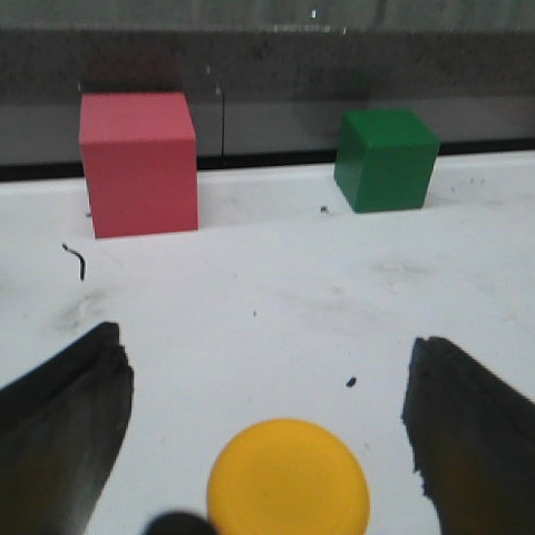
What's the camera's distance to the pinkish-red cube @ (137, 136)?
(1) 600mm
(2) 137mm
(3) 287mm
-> (3) 287mm
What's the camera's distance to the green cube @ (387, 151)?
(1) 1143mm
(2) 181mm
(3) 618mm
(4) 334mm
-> (4) 334mm
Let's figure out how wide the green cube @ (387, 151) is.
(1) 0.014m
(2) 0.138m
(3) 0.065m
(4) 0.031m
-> (3) 0.065m
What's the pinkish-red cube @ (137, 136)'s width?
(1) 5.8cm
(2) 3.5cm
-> (1) 5.8cm
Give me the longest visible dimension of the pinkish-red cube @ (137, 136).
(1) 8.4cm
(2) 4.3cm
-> (1) 8.4cm
